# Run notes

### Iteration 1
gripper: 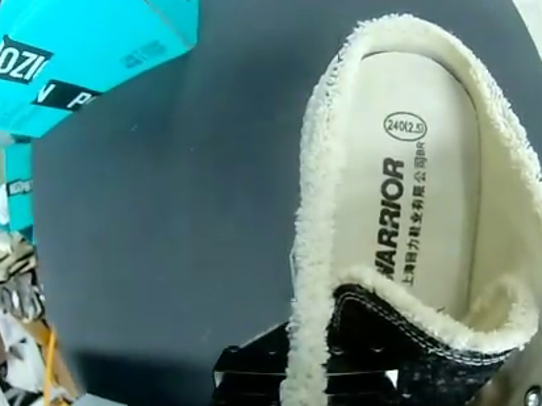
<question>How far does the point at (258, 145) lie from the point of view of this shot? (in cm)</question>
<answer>22.9 cm.</answer>

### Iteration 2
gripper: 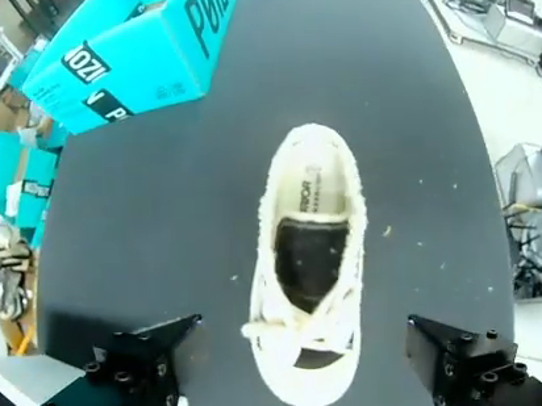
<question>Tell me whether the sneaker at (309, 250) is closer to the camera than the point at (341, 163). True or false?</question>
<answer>True.</answer>
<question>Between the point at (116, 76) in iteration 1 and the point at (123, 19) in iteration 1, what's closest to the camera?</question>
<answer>The point at (123, 19) in iteration 1.</answer>
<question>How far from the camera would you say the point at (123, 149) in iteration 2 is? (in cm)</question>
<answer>36.5 cm.</answer>

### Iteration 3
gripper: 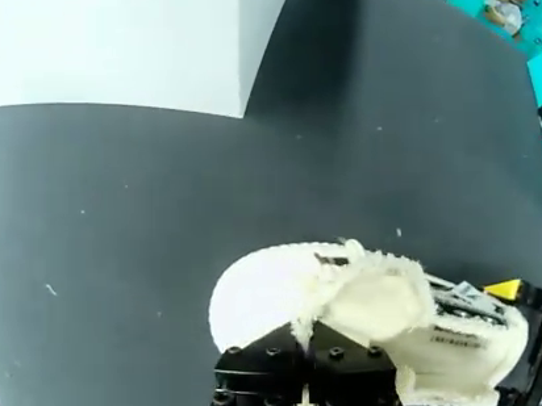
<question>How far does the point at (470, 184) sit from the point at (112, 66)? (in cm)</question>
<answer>31.0 cm.</answer>
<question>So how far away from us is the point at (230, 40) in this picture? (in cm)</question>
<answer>11.8 cm.</answer>
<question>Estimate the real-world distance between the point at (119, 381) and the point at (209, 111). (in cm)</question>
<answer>22.9 cm.</answer>
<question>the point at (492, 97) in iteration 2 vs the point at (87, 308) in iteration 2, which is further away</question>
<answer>The point at (492, 97) in iteration 2.</answer>

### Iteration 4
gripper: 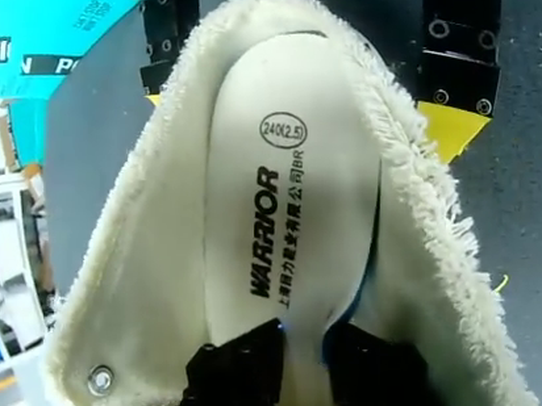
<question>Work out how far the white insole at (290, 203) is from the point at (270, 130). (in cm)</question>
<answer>2.5 cm.</answer>
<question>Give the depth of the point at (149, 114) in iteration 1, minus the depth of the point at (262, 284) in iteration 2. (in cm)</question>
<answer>5.4 cm.</answer>
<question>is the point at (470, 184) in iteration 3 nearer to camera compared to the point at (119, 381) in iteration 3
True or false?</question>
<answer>False.</answer>
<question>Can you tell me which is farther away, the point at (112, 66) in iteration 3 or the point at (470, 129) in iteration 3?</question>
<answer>The point at (470, 129) in iteration 3.</answer>
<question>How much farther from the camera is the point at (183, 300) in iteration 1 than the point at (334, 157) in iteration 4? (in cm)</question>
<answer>15.6 cm.</answer>
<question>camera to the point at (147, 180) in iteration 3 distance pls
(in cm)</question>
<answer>19.6 cm.</answer>
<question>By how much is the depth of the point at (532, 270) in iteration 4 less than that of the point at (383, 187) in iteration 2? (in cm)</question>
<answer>21.4 cm.</answer>
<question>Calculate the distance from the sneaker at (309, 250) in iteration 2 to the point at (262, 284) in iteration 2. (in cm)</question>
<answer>4.3 cm.</answer>
